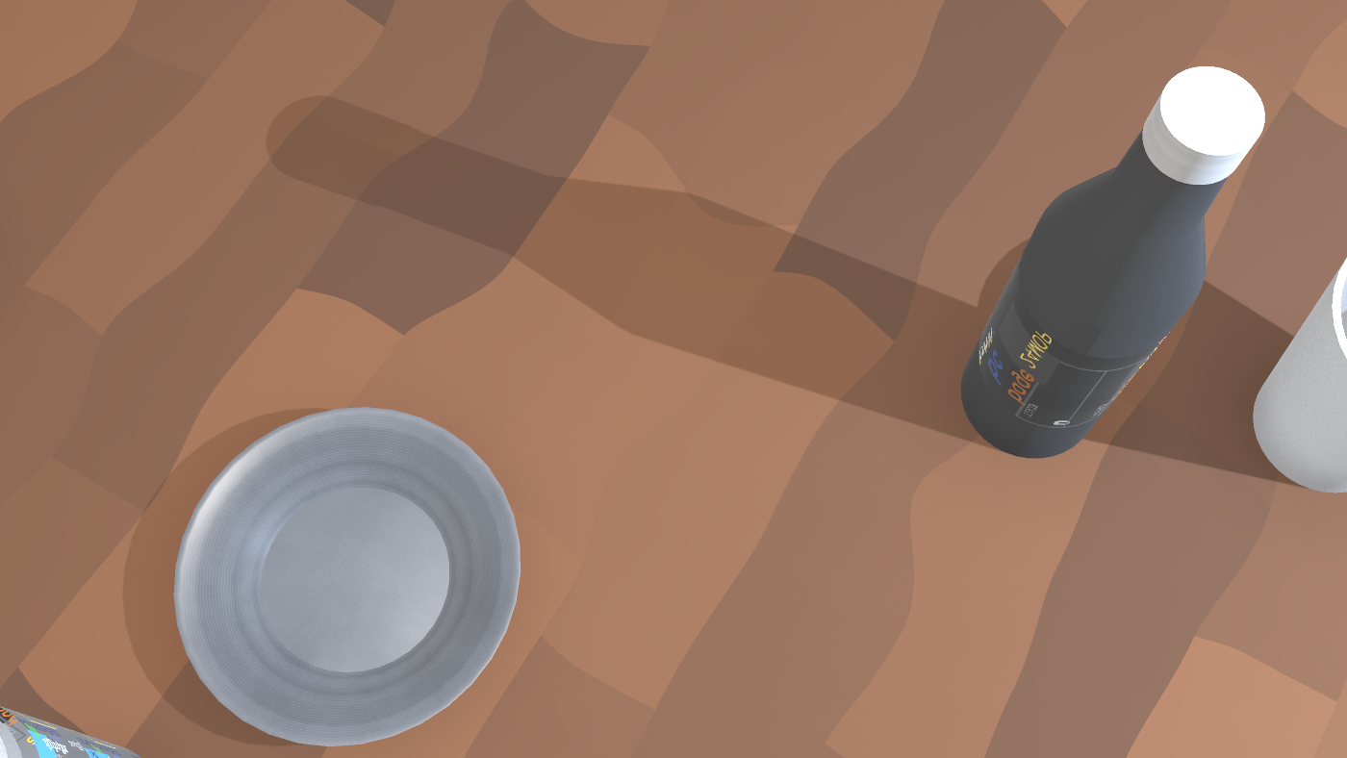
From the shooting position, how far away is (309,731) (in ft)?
1.820

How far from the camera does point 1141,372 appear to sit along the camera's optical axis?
2.059ft

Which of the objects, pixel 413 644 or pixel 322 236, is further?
pixel 322 236

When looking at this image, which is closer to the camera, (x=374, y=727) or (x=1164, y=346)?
(x=374, y=727)

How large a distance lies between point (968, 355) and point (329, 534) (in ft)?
0.948

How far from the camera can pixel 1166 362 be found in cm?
62.9

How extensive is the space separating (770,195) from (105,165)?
31.4 centimetres

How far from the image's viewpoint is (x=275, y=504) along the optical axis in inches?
23.56

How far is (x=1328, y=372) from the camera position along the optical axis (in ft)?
1.731

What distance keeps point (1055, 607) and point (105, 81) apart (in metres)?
0.505

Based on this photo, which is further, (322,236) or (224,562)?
(322,236)

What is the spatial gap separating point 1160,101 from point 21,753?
1.319ft

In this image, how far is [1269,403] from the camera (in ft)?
1.951

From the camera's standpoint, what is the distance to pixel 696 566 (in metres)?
0.596

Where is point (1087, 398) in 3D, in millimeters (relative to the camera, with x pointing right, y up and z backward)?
(159, -8, -545)

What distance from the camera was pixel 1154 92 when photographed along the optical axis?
680 mm

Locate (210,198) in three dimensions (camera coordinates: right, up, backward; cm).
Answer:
(-21.7, 8.4, -66.1)
